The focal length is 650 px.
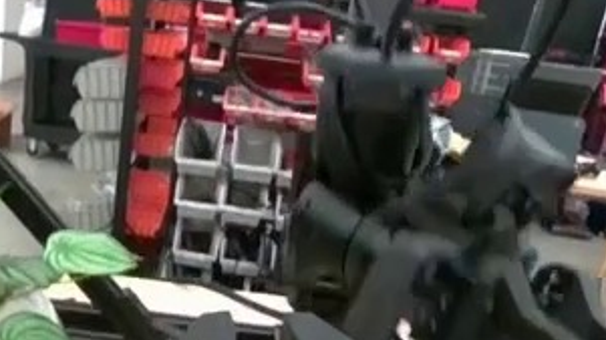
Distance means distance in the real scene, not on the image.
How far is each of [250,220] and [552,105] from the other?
1.01 meters

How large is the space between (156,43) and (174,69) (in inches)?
4.61

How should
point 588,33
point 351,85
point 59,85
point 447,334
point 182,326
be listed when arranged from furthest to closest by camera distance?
point 588,33
point 59,85
point 182,326
point 351,85
point 447,334

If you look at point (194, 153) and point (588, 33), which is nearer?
point (194, 153)

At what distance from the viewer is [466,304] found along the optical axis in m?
0.30

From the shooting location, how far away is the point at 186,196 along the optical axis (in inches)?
85.35

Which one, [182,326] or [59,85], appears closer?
[182,326]

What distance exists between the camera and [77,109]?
8.853 feet

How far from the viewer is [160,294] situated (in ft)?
2.08

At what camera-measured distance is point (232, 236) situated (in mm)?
2182

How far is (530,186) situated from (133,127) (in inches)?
90.36

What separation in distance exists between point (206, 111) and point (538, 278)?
6.956ft

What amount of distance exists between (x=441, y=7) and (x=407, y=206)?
1934 millimetres

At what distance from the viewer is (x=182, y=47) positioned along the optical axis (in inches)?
92.93

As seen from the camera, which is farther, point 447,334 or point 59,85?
point 59,85

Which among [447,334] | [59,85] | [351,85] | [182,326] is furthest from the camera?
[59,85]

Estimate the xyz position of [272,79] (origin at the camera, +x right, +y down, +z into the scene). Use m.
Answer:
(-0.120, -0.323, 2.372)

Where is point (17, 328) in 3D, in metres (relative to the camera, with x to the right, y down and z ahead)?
(-0.184, 0.102, 0.387)

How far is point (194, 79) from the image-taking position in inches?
95.45

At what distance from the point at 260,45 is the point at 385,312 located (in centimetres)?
211.6

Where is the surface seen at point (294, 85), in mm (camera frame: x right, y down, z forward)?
(-42, -300, 2380)

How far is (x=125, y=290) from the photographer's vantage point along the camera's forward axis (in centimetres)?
50.2

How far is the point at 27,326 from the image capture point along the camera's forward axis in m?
0.39
